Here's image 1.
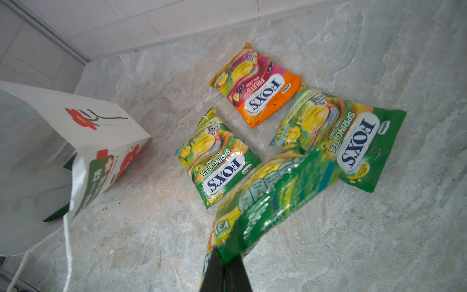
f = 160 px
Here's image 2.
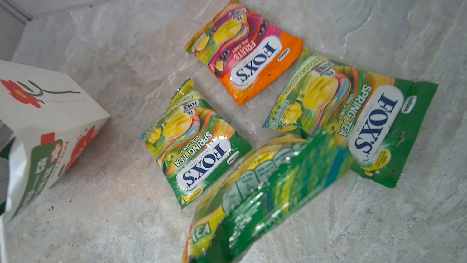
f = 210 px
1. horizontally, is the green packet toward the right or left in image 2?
Right.
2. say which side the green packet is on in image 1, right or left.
Right.
